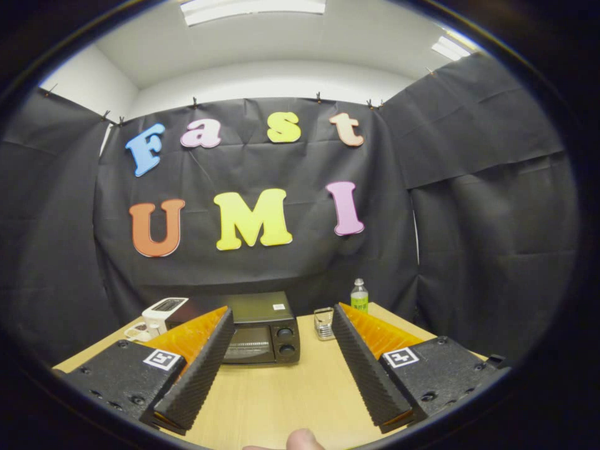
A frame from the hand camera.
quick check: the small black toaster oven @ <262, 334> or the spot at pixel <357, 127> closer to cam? small black toaster oven @ <262, 334>
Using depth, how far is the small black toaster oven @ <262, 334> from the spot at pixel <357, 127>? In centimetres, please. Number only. 132.7
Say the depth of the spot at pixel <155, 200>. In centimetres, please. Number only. 84.6
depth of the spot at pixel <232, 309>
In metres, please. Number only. 0.477
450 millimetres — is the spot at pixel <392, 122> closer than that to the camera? no
